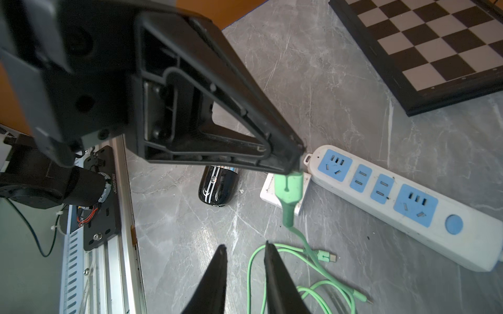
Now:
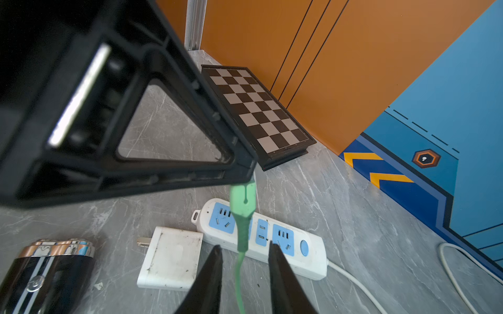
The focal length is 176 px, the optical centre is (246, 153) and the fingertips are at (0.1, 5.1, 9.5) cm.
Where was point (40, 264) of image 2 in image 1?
[214, 170]
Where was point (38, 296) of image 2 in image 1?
[214, 186]
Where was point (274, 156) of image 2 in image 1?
[431, 94]
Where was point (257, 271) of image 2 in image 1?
[370, 225]
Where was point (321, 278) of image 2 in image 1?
[478, 270]
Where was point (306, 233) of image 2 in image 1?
[467, 208]
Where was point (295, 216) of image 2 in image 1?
[455, 182]
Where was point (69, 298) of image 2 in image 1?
[227, 192]
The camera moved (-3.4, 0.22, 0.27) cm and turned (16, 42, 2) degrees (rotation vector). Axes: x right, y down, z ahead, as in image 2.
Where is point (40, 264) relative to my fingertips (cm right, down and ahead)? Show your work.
In image 1: (214, 170)
Lens distortion: small
With the camera's turn undone = (214, 170) rotated by (-16, -42, -2) degrees = (3, 261)
Parallax in x = 3 − 40 = -37 px
Pixels from centre = 3 − 246 = -243 px
Depth = (focal length × move right − pixels from centre × move ahead) ÷ parallax = (176 × (-3.4) − (-243) × 0.27) ÷ (-37) = (-598.4 − (-65.61)) ÷ (-37) = -532.79 ÷ (-37) = 14.4 cm
Right of the camera ≈ -16.8 cm
Down from the camera ≈ 8.5 cm
Offset = (right, down, depth) − fingertips = (-16.8, 8.5, 14.4) − (0.1, 5.1, 9.5) = (-16.9, 3.4, 4.9) cm
Between the fingers? no
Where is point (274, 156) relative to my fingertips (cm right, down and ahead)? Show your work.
In image 1: (431, 94)
Lens distortion: small
With the camera's turn undone = (431, 94) rotated by (-16, -42, -2) degrees = (256, 154)
Parallax in x = 256 − 274 = -18 px
Pixels from centre = 256 − 246 = 10 px
Depth = (focal length × move right − pixels from centre × move ahead) ÷ parallax = (176 × (-3.4) − 10 × 0.27) ÷ (-18) = (-598.4 − 2.7) ÷ (-18) = -601.1 ÷ (-18) = 33.4 cm
Right of the camera = (x − centre x) × depth ÷ focal length = (274 − 246) × 33.4 ÷ 176 = 5.3 cm
Down from the camera = (y − centre y) × depth ÷ focal length = (156 − 153) × 33.4 ÷ 176 = 0.6 cm
Offset = (right, down, depth) − fingertips = (5.3, 0.6, 33.4) − (0.1, 5.1, 9.5) = (5.2, -4.5, 23.9) cm
Between the fingers? no
